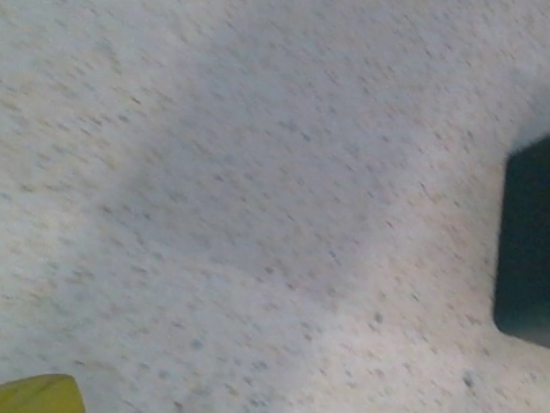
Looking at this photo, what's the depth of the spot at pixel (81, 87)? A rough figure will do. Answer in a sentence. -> The spot at pixel (81, 87) is at a depth of 26cm.
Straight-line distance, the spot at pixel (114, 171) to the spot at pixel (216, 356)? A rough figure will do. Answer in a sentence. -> The Euclidean distance from the spot at pixel (114, 171) to the spot at pixel (216, 356) measures 10cm.
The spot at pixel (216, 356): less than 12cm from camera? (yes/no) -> no
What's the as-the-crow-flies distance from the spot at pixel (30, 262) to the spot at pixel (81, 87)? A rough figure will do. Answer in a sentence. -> The distance from the spot at pixel (30, 262) to the spot at pixel (81, 87) is 9cm.
